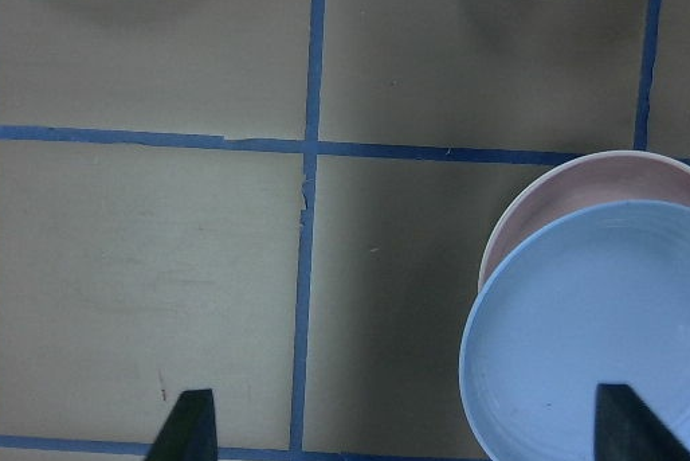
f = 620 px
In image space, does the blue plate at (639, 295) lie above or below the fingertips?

above

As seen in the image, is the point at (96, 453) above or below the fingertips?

below

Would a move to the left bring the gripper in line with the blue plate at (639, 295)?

no

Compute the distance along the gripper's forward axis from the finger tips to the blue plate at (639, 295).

around 24.2 centimeters

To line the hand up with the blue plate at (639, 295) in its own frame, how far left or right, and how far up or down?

right 17.5 centimeters and down 4.6 centimeters

